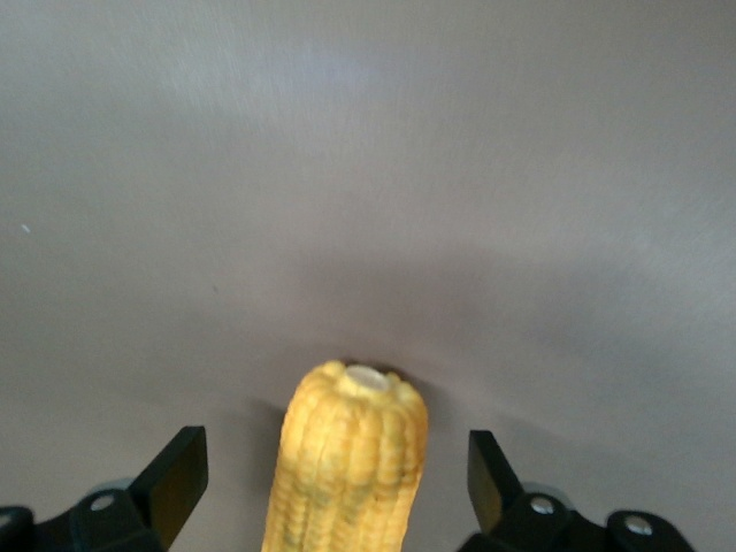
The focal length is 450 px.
Which is the more distant of the spot at <181, 496> and the spot at <423, 115>? Reply in plain English.
The spot at <423, 115>, by depth.
0.3 m: is the spot at <400, 138> farther than that from the camera?
No.
Between the spot at <152, 408> and the spot at <584, 165>, what's closest to the camera? Reply in plain English.
It looks like the spot at <584, 165> is nearer.
From where this photo was taken, how far away is the spot at <591, 378>? Reply in plain English.
Roughly 0.164 m.
How much distance lies between the spot at <400, 138> and the spot at <591, 378>, point to point? Reply in plain English.
The distance is about 0.112 m.
